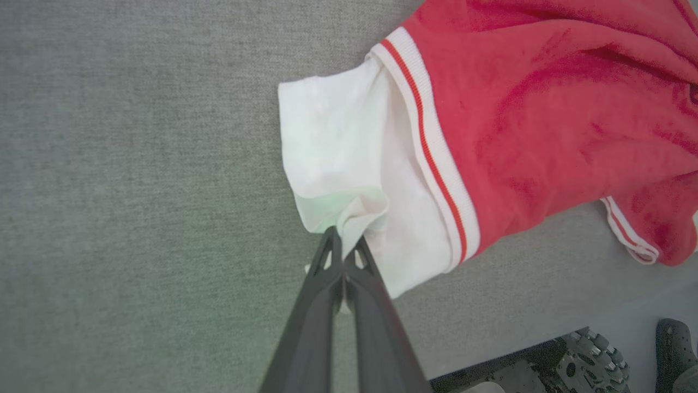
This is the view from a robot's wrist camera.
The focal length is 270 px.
1. How much distance separates the camera from the white sleeve at <338, 163> (millimeters)?
113
2. Can you tell how far the surface at <450, 164> is from the camera (millimeters)?
118
3. how far away is the surface at <530, 238> from the white sleeve at <338, 163>
I need it in millimeters.
135
4. From this vantage point, how far off is the surface at <115, 221> (millimeters)?
105
5. What's the distance from my viewpoint to the surface at <165, 361> (millimeters)?
113
